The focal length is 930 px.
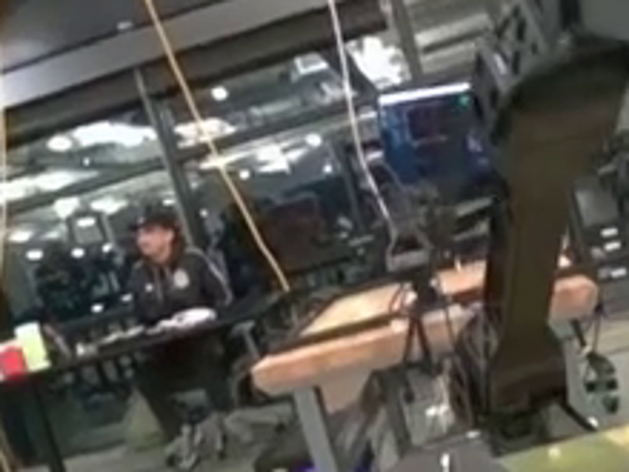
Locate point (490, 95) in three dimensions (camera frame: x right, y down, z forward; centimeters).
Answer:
(9.5, -7.4, 50.2)

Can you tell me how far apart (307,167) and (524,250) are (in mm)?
4010

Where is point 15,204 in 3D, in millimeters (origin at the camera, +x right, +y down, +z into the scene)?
(-1488, -146, 4763)

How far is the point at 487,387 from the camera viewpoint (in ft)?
2.209

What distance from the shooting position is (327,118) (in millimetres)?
4568

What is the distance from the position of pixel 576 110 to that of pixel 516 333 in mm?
197

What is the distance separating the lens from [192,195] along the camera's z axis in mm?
4640

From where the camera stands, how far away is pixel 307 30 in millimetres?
4586

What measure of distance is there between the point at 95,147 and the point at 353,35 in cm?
138.0

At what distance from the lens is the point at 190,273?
170.10 inches

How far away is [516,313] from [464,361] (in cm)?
9.2

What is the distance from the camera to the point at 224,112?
15.258 feet

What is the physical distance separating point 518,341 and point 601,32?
29.3 centimetres

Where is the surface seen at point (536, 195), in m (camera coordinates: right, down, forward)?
(0.132, -0.023, 0.548)

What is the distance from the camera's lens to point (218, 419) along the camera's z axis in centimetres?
418.6

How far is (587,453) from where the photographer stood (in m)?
0.630

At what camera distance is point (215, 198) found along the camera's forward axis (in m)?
4.631
